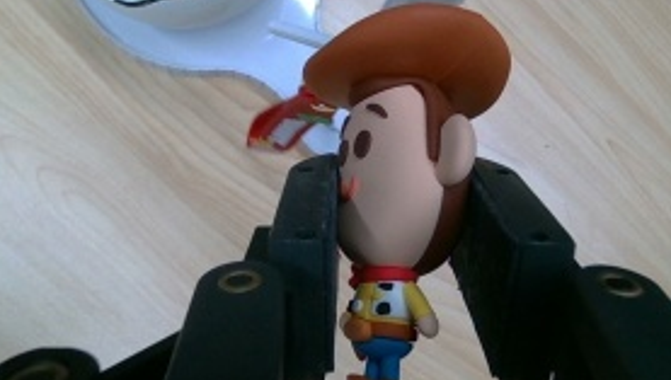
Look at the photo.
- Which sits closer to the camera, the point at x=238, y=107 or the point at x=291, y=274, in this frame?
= point at x=291, y=274
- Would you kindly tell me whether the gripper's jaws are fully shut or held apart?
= The gripper's jaws are held apart.
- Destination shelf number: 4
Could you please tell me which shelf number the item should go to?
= The item should go to shelf number 4.
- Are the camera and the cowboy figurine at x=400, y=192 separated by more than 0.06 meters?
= Yes.
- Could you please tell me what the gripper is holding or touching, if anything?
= A toy cowboy figurine
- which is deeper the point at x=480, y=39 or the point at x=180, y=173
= point at x=180, y=173
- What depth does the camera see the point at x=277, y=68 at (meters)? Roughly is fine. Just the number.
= 0.34
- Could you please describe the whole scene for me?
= A black gripper has a toy cowboy figurine with a brown hat between its jaws, above a light wood-grain surface. Behind it are a small red and white item and a pale, curved plate-like object. A rounded white object is partly visible at the top left.
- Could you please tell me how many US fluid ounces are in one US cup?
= 8 fluid ounces
